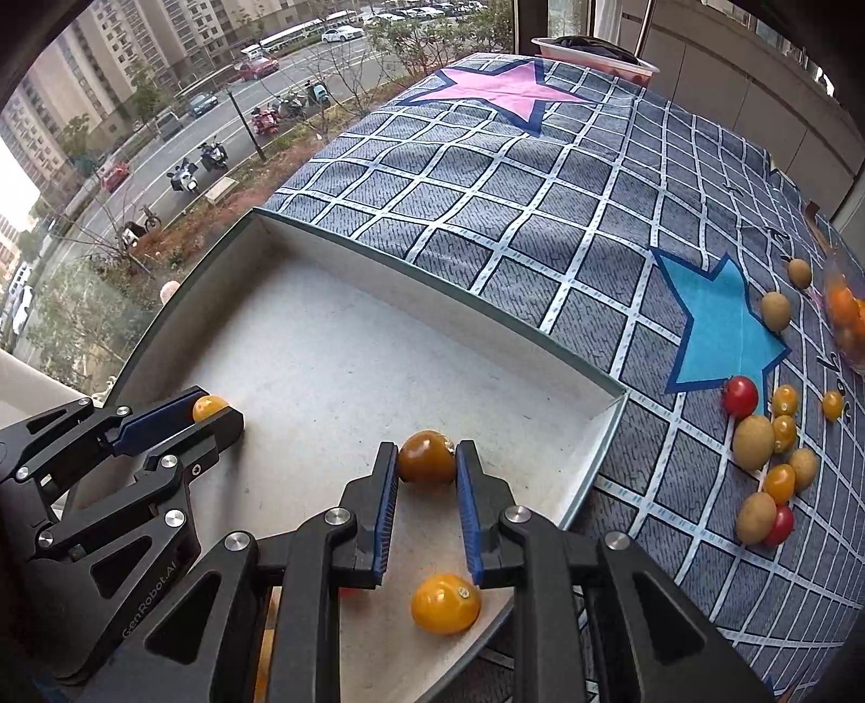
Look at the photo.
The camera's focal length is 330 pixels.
Is the brownish-orange tomato at (426, 457) narrow enough to fit between fingers that open to 0.009 metres? Reply YES or NO.
=> NO
If the robot picked up the yellow tomato at (445, 603) and carried it over to the brownish-orange tomato at (426, 457), would it move up or down in the image?
=> up
